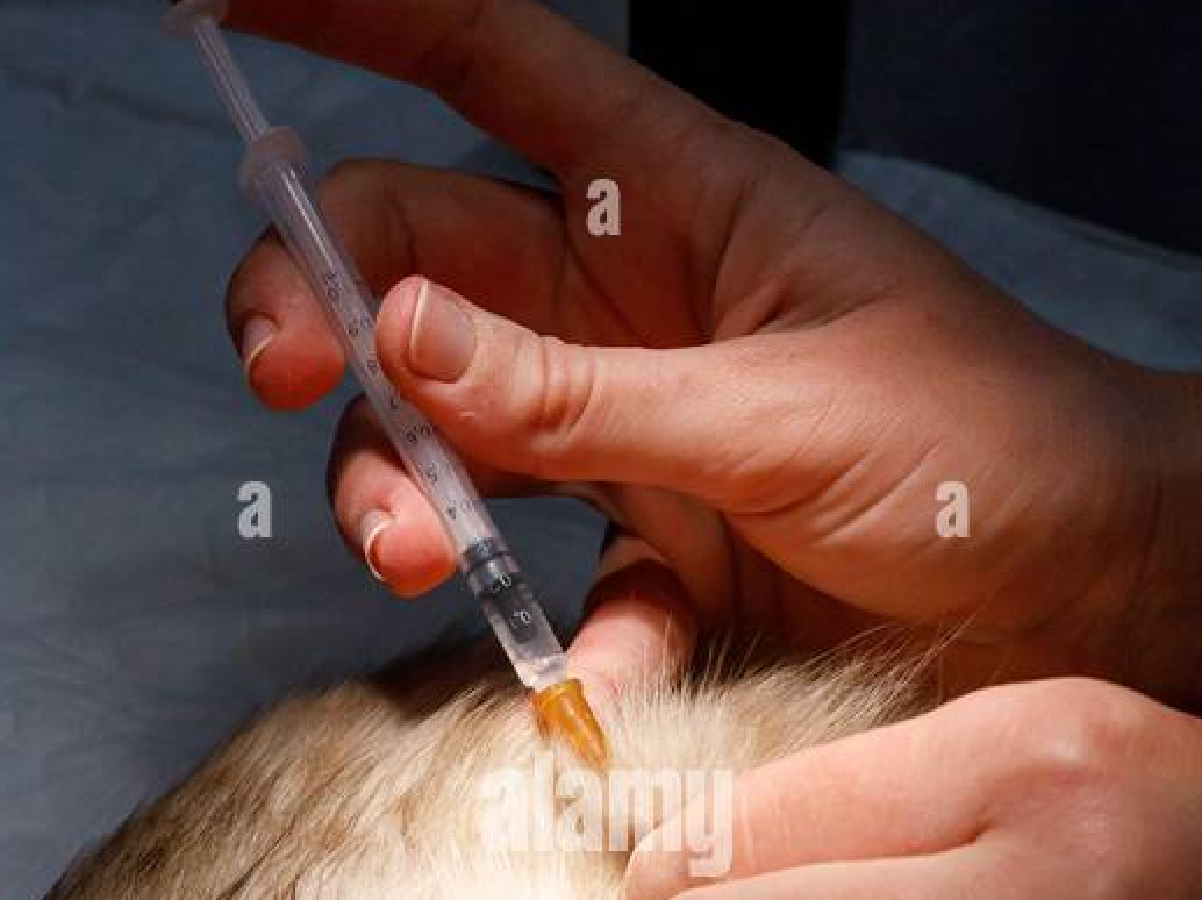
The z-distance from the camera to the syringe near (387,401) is 54.2 centimeters.
